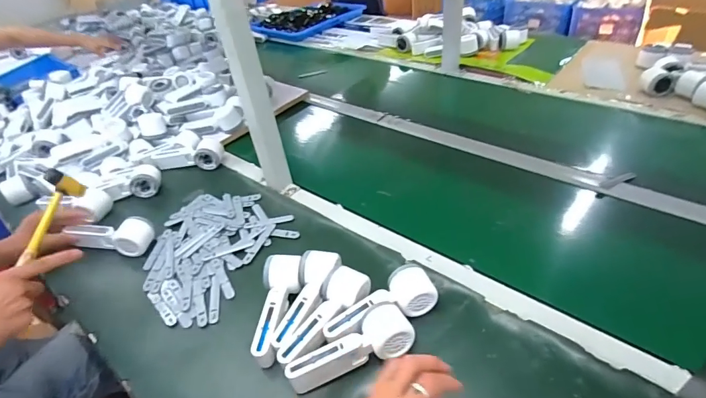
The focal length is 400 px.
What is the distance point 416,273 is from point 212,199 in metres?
0.488

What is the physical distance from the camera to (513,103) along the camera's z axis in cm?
110.6

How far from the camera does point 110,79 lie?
4.056ft

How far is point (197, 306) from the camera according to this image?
2.084 feet

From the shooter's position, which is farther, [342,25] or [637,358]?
[342,25]

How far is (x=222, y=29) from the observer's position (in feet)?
2.128

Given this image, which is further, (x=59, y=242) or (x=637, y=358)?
(x=59, y=242)

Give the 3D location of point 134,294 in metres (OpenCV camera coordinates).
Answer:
(-0.368, 0.160, 0.670)

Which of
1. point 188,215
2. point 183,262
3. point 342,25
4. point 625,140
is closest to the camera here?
point 183,262

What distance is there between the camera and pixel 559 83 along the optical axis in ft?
3.651

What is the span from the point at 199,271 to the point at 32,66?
1.416 meters

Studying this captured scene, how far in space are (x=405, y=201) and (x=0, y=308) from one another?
0.871 metres

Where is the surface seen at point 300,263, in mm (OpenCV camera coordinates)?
(-82, 99, 620)

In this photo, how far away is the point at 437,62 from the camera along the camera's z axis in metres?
1.286

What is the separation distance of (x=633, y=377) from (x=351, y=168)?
31.34 inches

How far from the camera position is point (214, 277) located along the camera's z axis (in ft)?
2.225

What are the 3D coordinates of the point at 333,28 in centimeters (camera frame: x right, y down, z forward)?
(-8.6, -74.7, 174.7)

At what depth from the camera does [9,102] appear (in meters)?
1.339

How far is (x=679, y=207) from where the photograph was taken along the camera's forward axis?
2.347 feet

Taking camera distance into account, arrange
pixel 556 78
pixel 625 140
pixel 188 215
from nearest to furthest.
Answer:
1. pixel 188 215
2. pixel 625 140
3. pixel 556 78

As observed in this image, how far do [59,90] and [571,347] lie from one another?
1.445 metres

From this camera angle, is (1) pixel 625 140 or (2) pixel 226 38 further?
(1) pixel 625 140

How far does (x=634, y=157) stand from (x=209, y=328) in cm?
107.4
